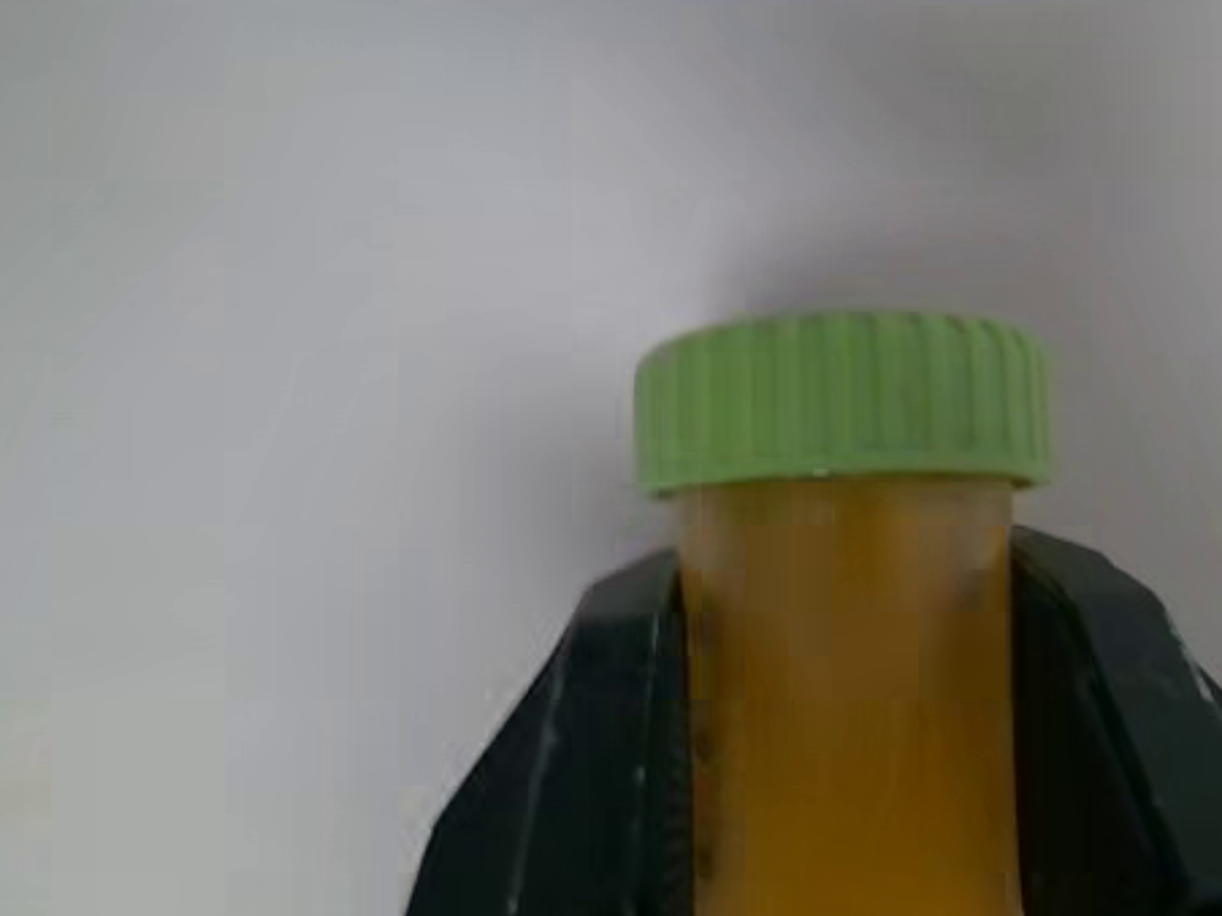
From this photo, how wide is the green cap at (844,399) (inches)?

0.5 in

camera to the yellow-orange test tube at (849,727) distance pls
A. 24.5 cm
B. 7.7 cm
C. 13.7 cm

B. 7.7 cm

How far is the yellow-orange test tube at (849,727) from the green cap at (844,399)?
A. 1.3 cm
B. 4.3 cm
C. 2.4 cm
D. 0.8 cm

C. 2.4 cm

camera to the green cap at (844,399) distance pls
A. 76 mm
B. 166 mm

A. 76 mm

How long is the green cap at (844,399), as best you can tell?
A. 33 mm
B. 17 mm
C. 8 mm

A. 33 mm

